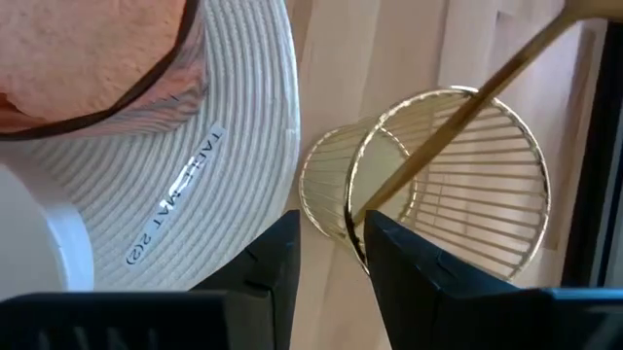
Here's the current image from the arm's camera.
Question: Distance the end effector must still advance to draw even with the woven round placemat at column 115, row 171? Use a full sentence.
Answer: The fingertips would draw even with the woven round placemat at column 115, row 171 after a forward move of 7.7 cm.

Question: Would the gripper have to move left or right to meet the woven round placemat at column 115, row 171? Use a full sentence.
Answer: Compared with the jaws, the woven round placemat at column 115, row 171 is off to the left.

